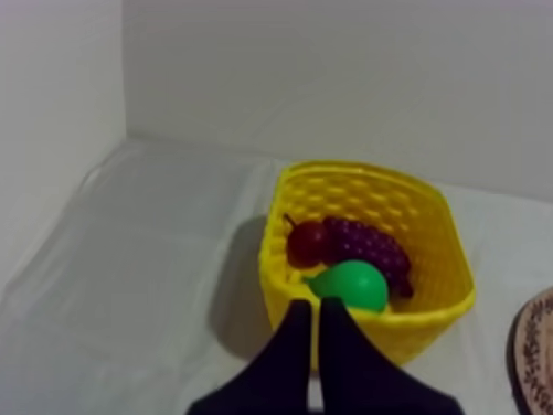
Figure out whether the spot at pixel (275,280) or the spot at pixel (28,240) is nearer the camera. -> the spot at pixel (275,280)
Please report the distance between the lens and the spot at pixel (3,169). -> roughly 41.6 centimetres
Can you tell if the spot at pixel (70,155) is more than 130 centimetres away from the camera? -> no
Depth to the spot at pixel (270,274), please. -> roughly 34.0 centimetres
Work out how far the spot at pixel (145,270) is from the camera's viewpoint. -> roughly 48.6 centimetres
What's the distance to the spot at pixel (184,189) from the camera position? -> roughly 62.7 centimetres
